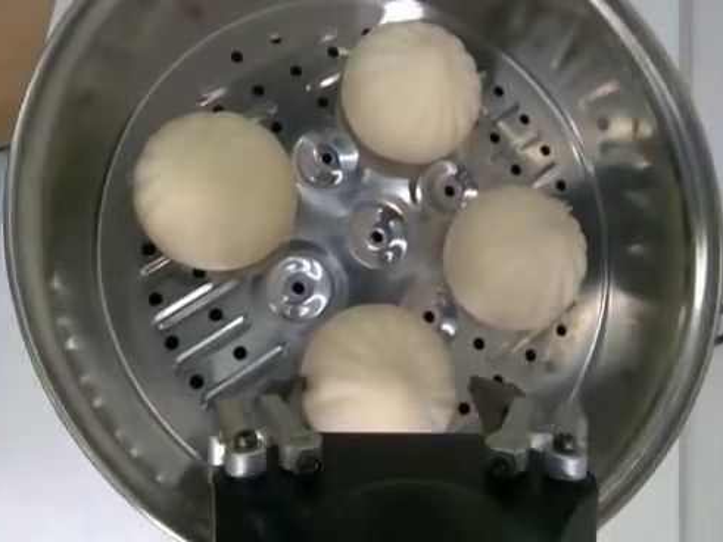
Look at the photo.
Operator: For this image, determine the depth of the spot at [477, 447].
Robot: The depth of the spot at [477, 447] is 15.5 cm.
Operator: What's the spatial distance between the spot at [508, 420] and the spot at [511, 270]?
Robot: From the spot at [508, 420] to the spot at [511, 270] it is 8.5 cm.
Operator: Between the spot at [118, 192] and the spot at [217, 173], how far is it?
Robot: The vector from the spot at [217, 173] to the spot at [118, 192] has a length of 5.4 cm.
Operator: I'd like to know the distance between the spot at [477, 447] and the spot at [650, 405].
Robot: The spot at [650, 405] lies at a distance from the spot at [477, 447] of about 10.2 cm.
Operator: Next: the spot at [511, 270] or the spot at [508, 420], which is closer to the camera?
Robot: Of the spot at [511, 270] and the spot at [508, 420], the one in front from the camera's view is the spot at [508, 420].
